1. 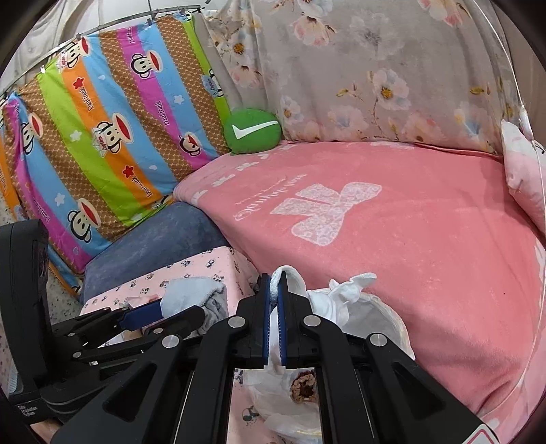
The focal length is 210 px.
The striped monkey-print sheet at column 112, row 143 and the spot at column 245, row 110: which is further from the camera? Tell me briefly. That would be the spot at column 245, row 110.
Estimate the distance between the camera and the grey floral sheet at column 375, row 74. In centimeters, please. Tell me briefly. About 57.7 centimeters from the camera.
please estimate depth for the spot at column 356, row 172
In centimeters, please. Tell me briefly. Roughly 61.9 centimeters.
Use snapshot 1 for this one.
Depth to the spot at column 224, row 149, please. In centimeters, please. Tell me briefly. Maybe 125.7 centimeters.
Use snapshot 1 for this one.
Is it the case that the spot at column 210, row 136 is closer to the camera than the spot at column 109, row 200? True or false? false
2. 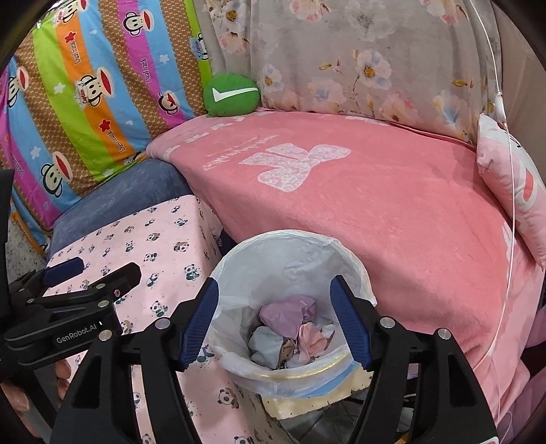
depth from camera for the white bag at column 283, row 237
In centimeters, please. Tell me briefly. 37.5 centimeters, roughly.
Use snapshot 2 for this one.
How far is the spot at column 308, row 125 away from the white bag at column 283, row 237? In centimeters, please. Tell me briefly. I get 58.0 centimeters.
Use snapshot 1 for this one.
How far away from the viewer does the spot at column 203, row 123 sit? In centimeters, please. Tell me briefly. 109.1 centimeters or so.
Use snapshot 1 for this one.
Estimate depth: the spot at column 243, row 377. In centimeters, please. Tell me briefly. It's about 25.7 centimeters away.
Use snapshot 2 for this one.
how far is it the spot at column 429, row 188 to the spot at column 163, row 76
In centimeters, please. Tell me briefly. 128.4 centimeters or so.
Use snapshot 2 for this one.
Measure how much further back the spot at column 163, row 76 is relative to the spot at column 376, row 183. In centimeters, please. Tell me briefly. Roughly 40.3 centimeters.
